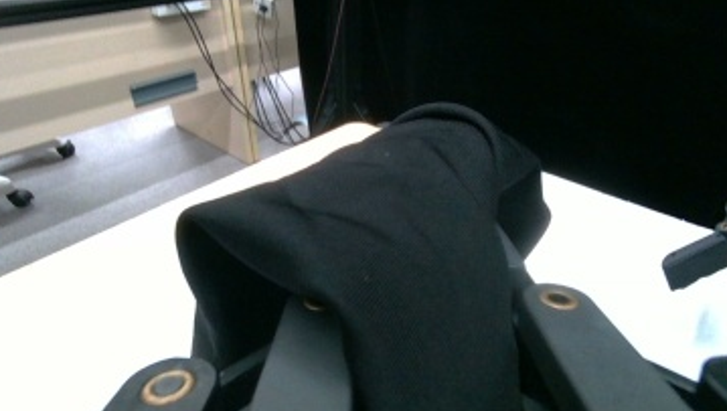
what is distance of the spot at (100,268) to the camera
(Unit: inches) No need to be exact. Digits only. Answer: 15
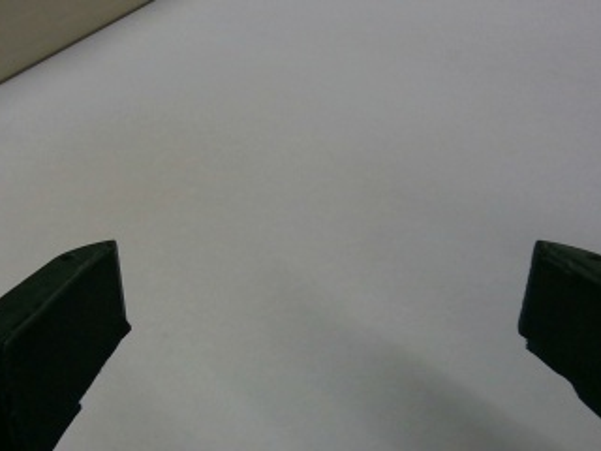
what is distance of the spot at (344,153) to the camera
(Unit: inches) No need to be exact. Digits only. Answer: 8
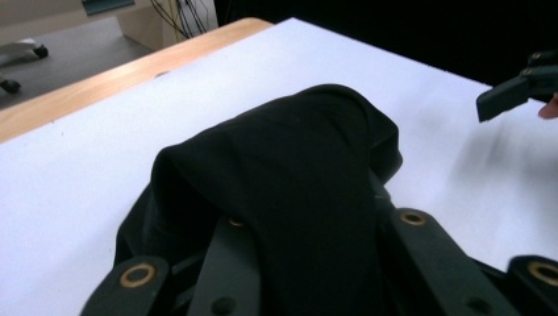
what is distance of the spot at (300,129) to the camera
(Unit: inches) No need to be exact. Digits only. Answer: 4
